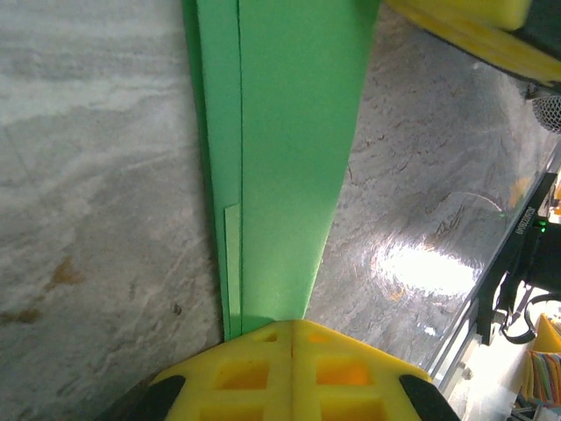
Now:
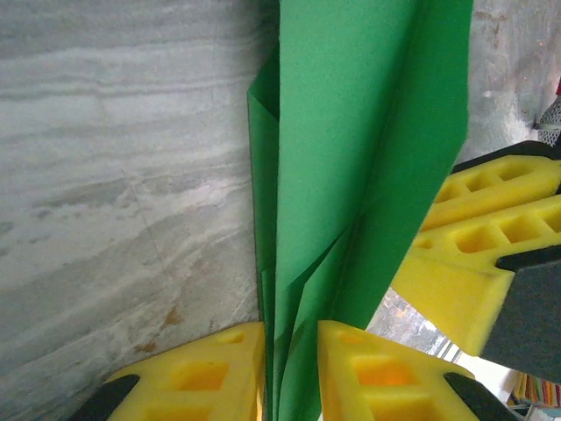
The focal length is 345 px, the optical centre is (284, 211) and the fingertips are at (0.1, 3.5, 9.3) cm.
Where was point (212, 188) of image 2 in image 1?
[114, 85]
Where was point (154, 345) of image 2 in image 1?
[38, 313]
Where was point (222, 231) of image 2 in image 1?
[136, 153]
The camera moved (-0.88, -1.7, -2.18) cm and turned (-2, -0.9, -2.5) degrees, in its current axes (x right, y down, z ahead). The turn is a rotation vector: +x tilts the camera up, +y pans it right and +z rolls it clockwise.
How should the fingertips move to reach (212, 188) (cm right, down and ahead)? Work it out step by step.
Match in image 1: (114, 85)
Lens distortion: small
With the camera's turn undone = (114, 85) rotated by (2, 0.9, 2.5) degrees = (124, 65)
Shift in y = 65 − 188 = -123 px
Pixels from centre = 65 − 211 = -146 px
Depth = (focal length × move down − pixels from centre × move ahead) / shift = (345 × (-1.7) − (-146) × (-2.18)) / (-123) = (-586.5 − 318.28) / (-123) = -904.78 / (-123) = 7.4 cm
Right of the camera = (x − centre x) × depth / focal length = (212 − 284) × 7.4 / 345 = -1.5 cm
Down from the camera = (y − centre y) × depth / focal length = (188 − 211) × 7.4 / 345 = -0.5 cm
From the fingertips = (right, down, depth) − fingertips = (-1.5, -0.5, 7.4) − (0.1, 3.5, 9.3) = (-1.6, -4.0, -1.9) cm
Between the fingers? no
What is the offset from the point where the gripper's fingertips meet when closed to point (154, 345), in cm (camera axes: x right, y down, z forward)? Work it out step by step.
Match in image 1: (38, 313)
Lens distortion: small
With the camera's turn undone = (38, 313) rotated by (2, 0.9, 2.5) degrees = (44, 289)
Shift in x = 44 − 154 = -110 px
Pixels from centre = 44 − 284 = -240 px
Depth = (focal length × move right − pixels from centre × move ahead) / shift = (345 × (-0.88) − (-240) × (-2.18)) / (-110) = (-303.6 − 523.2) / (-110) = -826.8 / (-110) = 7.5 cm
Right of the camera = (x − centre x) × depth / focal length = (154 − 284) × 7.5 / 345 = -2.8 cm
Down from the camera = (y − centre y) × depth / focal length = (345 − 211) × 7.5 / 345 = 2.9 cm
From the fingertips = (right, down, depth) − fingertips = (-2.8, 2.9, 7.5) − (0.1, 3.5, 9.3) = (-2.9, -0.6, -1.8) cm
Between the fingers? maybe
